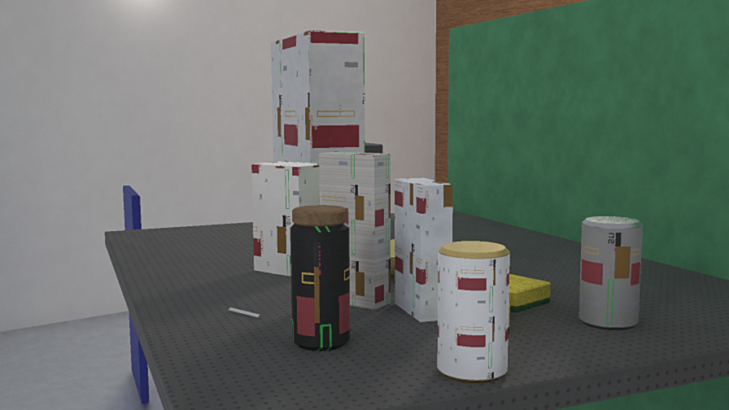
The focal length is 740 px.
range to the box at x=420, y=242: 86.1 centimetres
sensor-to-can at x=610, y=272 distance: 82.6 centimetres
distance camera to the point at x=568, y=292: 101.0 centimetres
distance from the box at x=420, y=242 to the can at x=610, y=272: 21.5 centimetres
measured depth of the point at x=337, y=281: 76.2 centimetres
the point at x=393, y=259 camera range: 106.0 centimetres
